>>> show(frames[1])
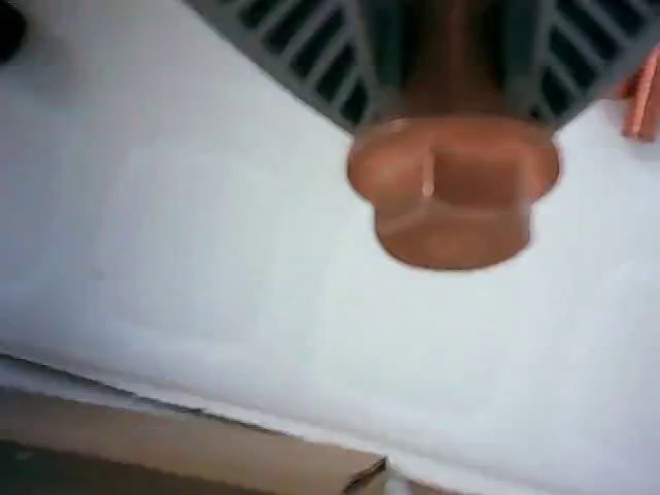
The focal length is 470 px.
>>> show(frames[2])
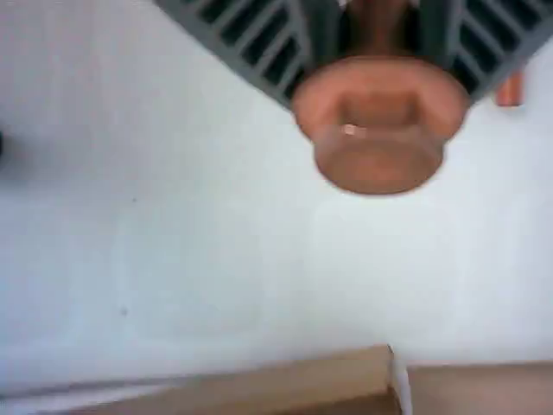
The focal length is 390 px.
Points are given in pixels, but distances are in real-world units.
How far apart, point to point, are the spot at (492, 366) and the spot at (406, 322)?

roughly 7.0 cm

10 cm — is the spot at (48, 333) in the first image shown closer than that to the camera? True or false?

false

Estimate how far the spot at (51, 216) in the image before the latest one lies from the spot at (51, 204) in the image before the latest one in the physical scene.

roughly 0.6 cm

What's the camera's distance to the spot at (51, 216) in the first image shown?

roughly 22.7 cm

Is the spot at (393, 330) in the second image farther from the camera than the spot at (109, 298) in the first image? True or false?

true

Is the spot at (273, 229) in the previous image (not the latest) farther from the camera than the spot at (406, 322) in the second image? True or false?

false

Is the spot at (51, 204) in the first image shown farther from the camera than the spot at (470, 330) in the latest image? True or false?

false

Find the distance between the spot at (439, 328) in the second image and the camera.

roughly 28.1 cm

